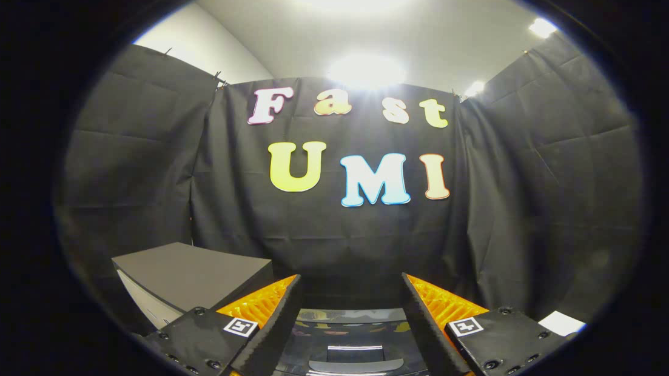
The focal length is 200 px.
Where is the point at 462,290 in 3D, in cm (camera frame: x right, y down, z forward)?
(71.6, 66.9, 80.9)

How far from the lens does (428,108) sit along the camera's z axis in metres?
1.134

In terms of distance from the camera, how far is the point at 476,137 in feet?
3.152

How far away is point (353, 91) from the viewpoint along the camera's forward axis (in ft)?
3.778

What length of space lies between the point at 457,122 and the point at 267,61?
2.935 m

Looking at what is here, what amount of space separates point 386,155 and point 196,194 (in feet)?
3.584

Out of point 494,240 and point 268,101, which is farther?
point 268,101

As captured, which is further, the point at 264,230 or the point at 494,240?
the point at 264,230

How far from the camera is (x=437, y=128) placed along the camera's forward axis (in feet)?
3.573

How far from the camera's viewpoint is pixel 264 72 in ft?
8.025

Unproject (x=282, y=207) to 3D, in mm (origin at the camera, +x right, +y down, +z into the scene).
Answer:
(-268, 113, 998)

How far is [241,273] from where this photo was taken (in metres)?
0.347

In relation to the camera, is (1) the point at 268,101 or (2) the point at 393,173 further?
(1) the point at 268,101

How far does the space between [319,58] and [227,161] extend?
97.98 inches

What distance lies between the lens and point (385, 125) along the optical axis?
3.532 feet

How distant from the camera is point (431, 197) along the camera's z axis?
3.188 ft

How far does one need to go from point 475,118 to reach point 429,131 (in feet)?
1.188
